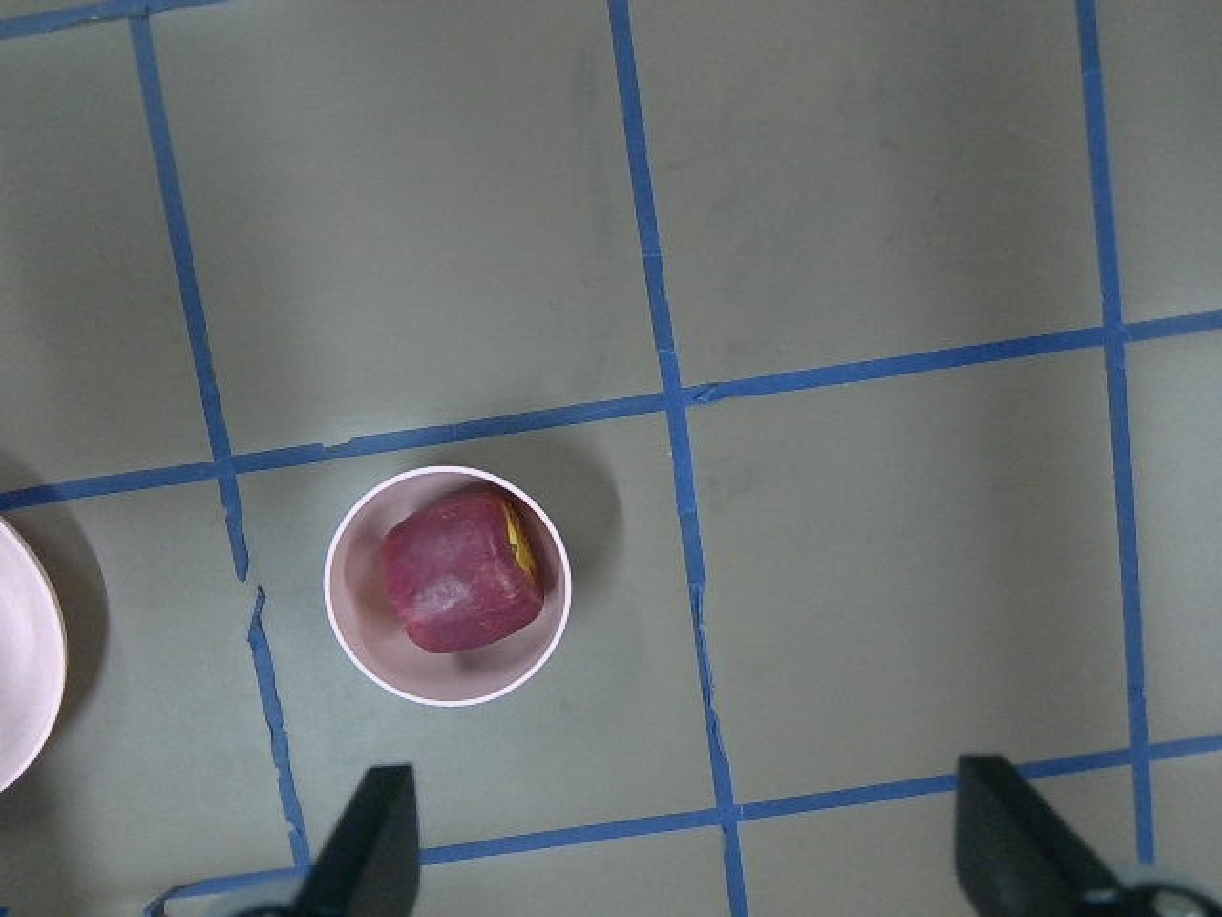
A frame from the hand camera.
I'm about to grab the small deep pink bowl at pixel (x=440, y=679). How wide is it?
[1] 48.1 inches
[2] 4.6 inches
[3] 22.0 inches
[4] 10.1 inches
[2]
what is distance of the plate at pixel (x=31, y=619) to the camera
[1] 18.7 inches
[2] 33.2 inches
[1]
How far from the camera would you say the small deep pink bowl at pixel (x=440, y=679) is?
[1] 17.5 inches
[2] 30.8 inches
[1]
